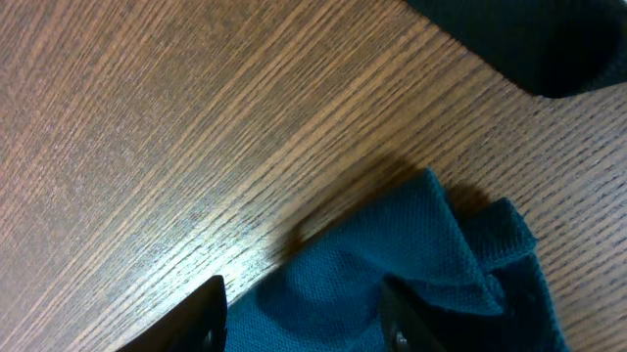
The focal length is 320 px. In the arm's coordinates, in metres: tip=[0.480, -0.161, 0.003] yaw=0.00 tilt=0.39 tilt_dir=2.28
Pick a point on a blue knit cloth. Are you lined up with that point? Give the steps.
Blue knit cloth: at (464, 262)
Spot straight below the gripper: (315, 280)
Error right in the picture ~ 0.041 m
Error up in the picture ~ 0.014 m
Picture right, in the arm's axes = (cos(yaw), sin(yaw)) = (cos(0.00), sin(0.00)) = (1.000, 0.000)
Picture up, in the arm's axes = (-sin(yaw), cos(yaw)) = (0.000, 1.000)
Move = error right * picture right + error up * picture up = 0.041 * (1.000, 0.000) + 0.014 * (0.000, 1.000) = (0.041, 0.014) m
Target = tip + move = (0.480, -0.161) + (0.041, 0.014) = (0.521, -0.147) m
Distance to move = sqrt(0.041**2 + 0.014**2) = 0.043 m
Lined up (within 0.02 m)? 0.043 >= 0.02, so no
